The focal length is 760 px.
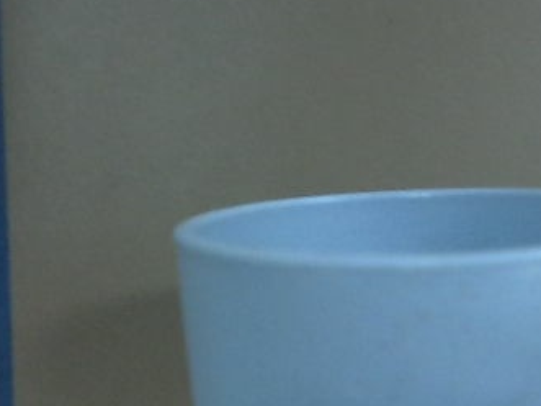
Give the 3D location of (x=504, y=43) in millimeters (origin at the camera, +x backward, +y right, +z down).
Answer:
(-219, 69, -47)

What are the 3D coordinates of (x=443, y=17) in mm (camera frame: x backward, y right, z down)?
(-218, 50, -54)

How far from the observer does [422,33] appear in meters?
0.217

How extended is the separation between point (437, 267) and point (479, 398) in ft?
0.060

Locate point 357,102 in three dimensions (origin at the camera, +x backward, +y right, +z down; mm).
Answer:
(-212, 24, -28)

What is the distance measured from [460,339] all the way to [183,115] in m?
0.129

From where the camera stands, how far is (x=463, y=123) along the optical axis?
21.4 centimetres

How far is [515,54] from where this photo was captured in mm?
219

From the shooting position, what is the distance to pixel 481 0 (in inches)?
8.67

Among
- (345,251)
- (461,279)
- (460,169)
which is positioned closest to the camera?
(461,279)

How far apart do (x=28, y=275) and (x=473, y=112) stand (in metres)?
0.128

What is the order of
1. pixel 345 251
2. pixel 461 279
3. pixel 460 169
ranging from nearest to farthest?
pixel 461 279 → pixel 345 251 → pixel 460 169

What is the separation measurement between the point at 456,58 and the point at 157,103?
0.085 meters

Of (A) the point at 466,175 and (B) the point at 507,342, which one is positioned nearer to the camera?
(B) the point at 507,342

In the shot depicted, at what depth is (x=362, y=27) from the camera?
21.5 cm

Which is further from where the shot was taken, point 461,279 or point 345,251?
point 345,251

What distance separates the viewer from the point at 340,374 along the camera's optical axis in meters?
0.096

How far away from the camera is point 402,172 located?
0.690 ft

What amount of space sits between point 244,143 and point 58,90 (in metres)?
0.049

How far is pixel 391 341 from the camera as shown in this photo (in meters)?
0.093

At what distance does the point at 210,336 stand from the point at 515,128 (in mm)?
134

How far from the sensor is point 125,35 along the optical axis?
207 mm
